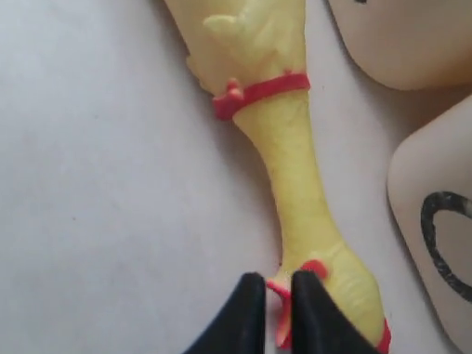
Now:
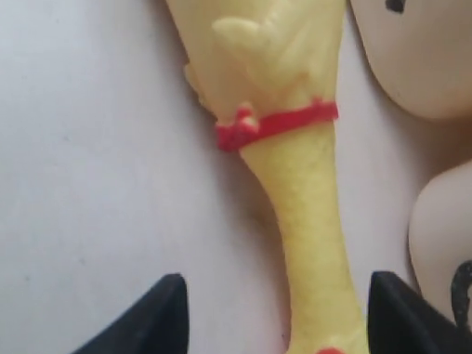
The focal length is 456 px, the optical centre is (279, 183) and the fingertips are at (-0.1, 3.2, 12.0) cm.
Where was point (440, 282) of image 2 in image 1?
[413, 218]
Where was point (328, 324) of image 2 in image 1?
[310, 242]
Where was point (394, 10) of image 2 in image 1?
[360, 1]
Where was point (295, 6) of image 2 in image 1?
[263, 2]
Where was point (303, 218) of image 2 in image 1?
[285, 164]
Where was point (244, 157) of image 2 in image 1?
[236, 122]
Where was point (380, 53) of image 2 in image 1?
[352, 37]
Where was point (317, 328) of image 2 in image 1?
[301, 246]
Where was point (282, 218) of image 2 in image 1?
[269, 165]
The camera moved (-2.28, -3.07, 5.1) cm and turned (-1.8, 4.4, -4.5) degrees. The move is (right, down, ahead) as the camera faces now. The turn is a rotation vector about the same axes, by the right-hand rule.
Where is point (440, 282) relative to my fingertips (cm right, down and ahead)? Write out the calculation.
In image 1: (413, 218)
Lens distortion: small
Corrected for the turn = (413, 218) rotated by (1.8, -4.4, 4.5) degrees = (373, 212)
Disparity in y = 212 - 282 = -70 px
Pixels from centre = 212 - 183 = 29 px
Depth = (focal length · move down - pixels from centre · move ahead) / disparity = (456 · (-3.07) - 29 · 5.1) / (-70) = (-1399.92 - 147.9) / (-70) = -1547.82 / (-70) = 22.1 cm
Right of the camera = (x - centre x) · depth / focal length = (440 - 279) · 22.1 / 456 = 7.8 cm
Down from the camera = (y - centre y) · depth / focal length = (282 - 183) · 22.1 / 456 = 4.8 cm
From the fingertips = (right, down, depth) - fingertips = (7.8, 4.8, 22.1) - (-0.1, 3.2, 12.0) = (7.9, 1.6, 10.1) cm
Between the fingers? no
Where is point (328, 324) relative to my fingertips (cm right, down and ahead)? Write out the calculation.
In image 1: (310, 242)
Lens distortion: small
Corrected for the turn = (310, 242) rotated by (1.8, -4.4, 4.5) degrees = (271, 228)
Disparity in y = 228 - 324 = -96 px
Pixels from centre = 228 - 183 = 45 px
Depth = (focal length · move down - pixels from centre · move ahead) / disparity = (456 · (-3.07) - 45 · 5.1) / (-96) = (-1399.92 - 229.5) / (-96) = -1629.42 / (-96) = 17.0 cm
Right of the camera = (x - centre x) · depth / focal length = (328 - 279) · 17.0 / 456 = 1.8 cm
Down from the camera = (y - centre y) · depth / focal length = (324 - 183) · 17.0 / 456 = 5.3 cm
From the fingertips = (right, down, depth) - fingertips = (1.8, 5.3, 17.0) - (-0.1, 3.2, 12.0) = (1.9, 2.1, 5.0) cm
Between the fingers? no
